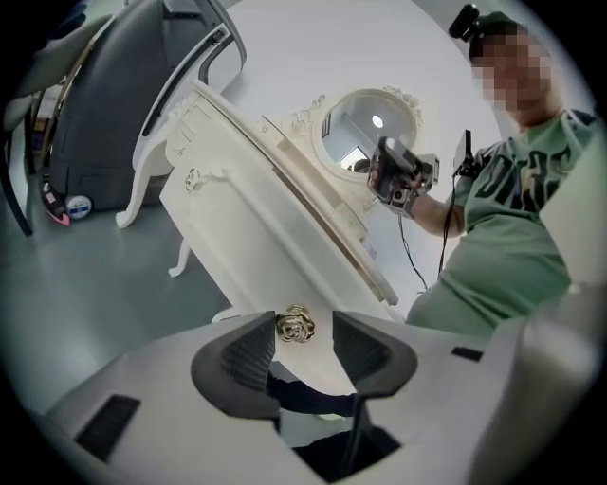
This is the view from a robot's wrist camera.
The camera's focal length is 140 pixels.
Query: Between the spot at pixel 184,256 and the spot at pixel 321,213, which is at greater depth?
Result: spot at pixel 184,256
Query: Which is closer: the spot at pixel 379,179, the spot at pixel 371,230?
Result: spot at pixel 379,179
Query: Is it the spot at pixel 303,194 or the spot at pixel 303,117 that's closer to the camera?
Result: spot at pixel 303,194
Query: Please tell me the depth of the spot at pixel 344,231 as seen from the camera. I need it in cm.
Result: 30.6
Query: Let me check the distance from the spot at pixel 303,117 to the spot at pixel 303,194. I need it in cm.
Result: 60.7
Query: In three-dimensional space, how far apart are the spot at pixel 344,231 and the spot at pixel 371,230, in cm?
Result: 50.2
